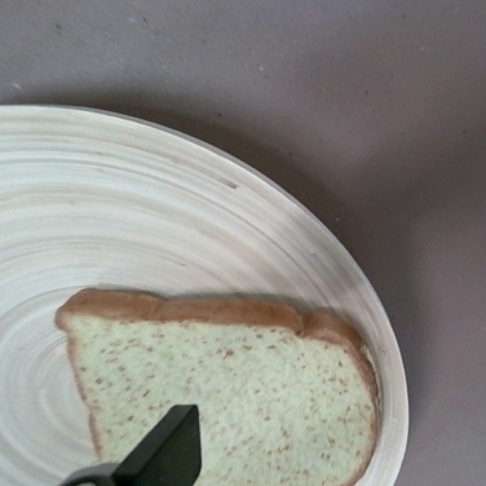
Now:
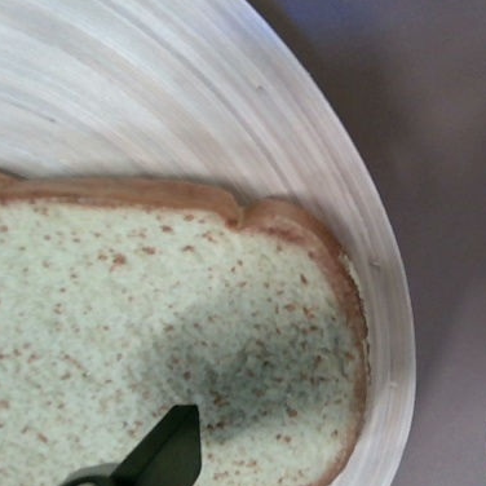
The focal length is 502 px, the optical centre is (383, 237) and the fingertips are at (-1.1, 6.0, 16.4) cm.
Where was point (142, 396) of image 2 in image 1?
[238, 431]
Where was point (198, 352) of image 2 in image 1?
[274, 405]
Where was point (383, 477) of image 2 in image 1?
[388, 480]
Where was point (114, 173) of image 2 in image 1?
[218, 293]
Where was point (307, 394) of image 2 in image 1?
[341, 429]
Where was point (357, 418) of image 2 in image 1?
[372, 443]
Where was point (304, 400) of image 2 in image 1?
[339, 433]
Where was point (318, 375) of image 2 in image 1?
[348, 418]
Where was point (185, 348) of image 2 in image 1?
[266, 403]
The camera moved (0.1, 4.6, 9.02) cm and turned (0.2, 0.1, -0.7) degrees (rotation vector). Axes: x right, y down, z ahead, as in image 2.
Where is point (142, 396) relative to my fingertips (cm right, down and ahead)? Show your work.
Same point in image 1: (238, 431)
Lens distortion: small
With the camera's turn undone = (238, 431) rotated by (-0.2, -0.1, 0.7) degrees = (234, 431)
Parallax in x = 234 − 142 = 92 px
Pixels from centre = 234 − 383 = -149 px
Depth = (focal length × move right − pixels from centre × move ahead) ÷ parallax = (502 × 0.1 − (-149) × 9.02) ÷ 92 = (50.2 − (-1343.98)) ÷ 92 = 1394.18 ÷ 92 = 15.2 cm
Right of the camera = (x − centre x) × depth ÷ focal length = (142 − 383) × 15.2 ÷ 502 = -7.3 cm
Down from the camera = (y − centre y) × depth ÷ focal length = (396 − 237) × 15.2 ÷ 502 = 4.8 cm
Offset = (right, down, depth) − fingertips = (-7.3, 4.8, 15.2) − (-1.1, 6.0, 16.4) = (-6.2, -1.2, -1.2) cm
Between the fingers? no
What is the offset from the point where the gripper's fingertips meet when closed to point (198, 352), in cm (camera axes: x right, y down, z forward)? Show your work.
Same point in image 1: (274, 405)
Lens distortion: small
With the camera's turn undone = (274, 405) rotated by (-0.2, -0.1, 0.7) degrees = (271, 406)
Parallax in x = 271 − 198 = 73 px
Pixels from centre = 271 − 383 = -112 px
Depth = (focal length × move right − pixels from centre × move ahead) ÷ parallax = (502 × 0.1 − (-112) × 9.02) ÷ 73 = (50.2 − (-1010.24)) ÷ 73 = 1060.44 ÷ 73 = 14.5 cm
Right of the camera = (x − centre x) × depth ÷ focal length = (198 − 383) × 14.5 ÷ 502 = -5.3 cm
Down from the camera = (y − centre y) × depth ÷ focal length = (352 − 237) × 14.5 ÷ 502 = 3.3 cm
Offset = (right, down, depth) − fingertips = (-5.3, 3.3, 14.5) − (-1.1, 6.0, 16.4) = (-4.2, -2.7, -1.9) cm
Between the fingers? no
